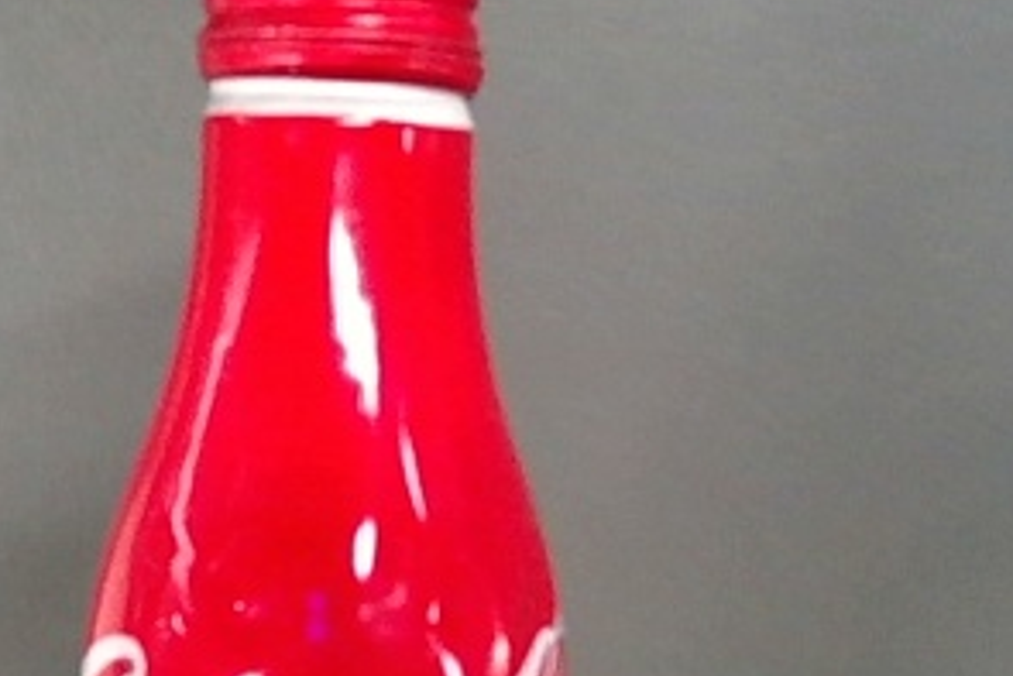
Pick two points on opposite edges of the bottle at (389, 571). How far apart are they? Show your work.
Actual size ≈ 4.0 cm
Edge pixels: (104, 571), (551, 571)
Size in the image = 551 - 104 = 447 px
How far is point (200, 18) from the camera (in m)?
0.284
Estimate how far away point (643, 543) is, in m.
0.311
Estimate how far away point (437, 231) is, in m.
0.113
